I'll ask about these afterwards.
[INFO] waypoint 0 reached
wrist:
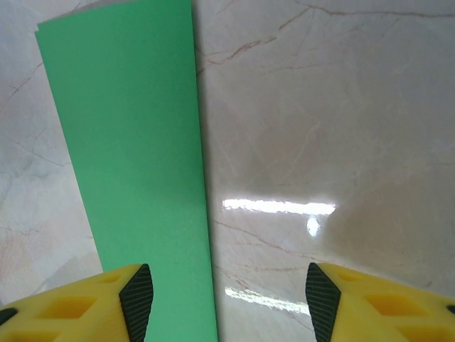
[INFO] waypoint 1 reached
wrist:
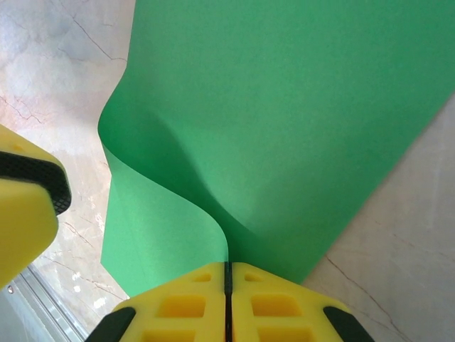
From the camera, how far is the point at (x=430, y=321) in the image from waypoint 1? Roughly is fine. About 7 centimeters
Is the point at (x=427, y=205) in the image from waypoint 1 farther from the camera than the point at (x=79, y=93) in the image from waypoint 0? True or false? False
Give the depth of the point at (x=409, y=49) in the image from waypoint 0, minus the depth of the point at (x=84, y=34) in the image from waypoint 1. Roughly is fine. -5 centimeters
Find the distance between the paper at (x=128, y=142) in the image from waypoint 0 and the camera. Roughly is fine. About 13 centimeters
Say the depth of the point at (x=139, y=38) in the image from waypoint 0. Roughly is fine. About 11 centimeters
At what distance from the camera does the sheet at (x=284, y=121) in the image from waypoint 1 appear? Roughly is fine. About 7 centimeters
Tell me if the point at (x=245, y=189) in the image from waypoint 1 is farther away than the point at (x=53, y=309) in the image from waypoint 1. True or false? False
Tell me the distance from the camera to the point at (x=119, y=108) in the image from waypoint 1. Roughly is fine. About 11 centimeters
